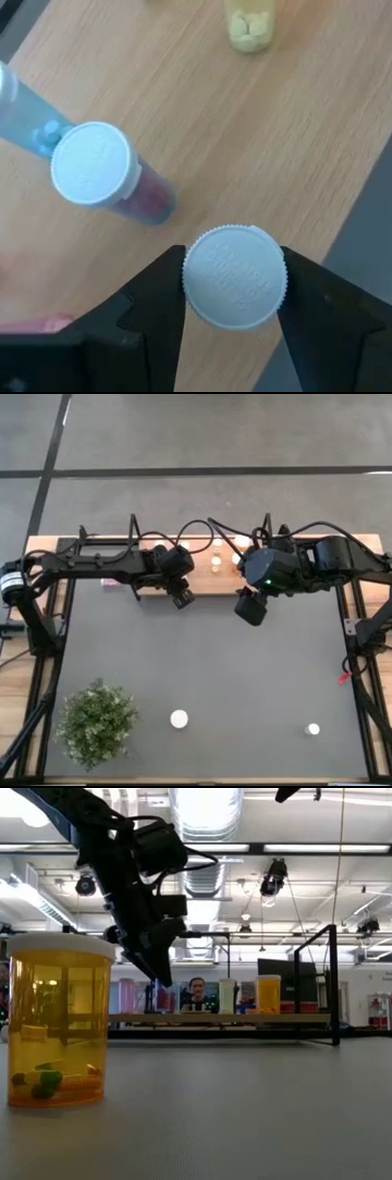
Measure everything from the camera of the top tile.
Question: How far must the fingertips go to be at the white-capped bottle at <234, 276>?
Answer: roughly 0.020 m

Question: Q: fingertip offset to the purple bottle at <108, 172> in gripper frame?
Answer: 0.037 m to the left, 0.027 m up, 0.005 m forward

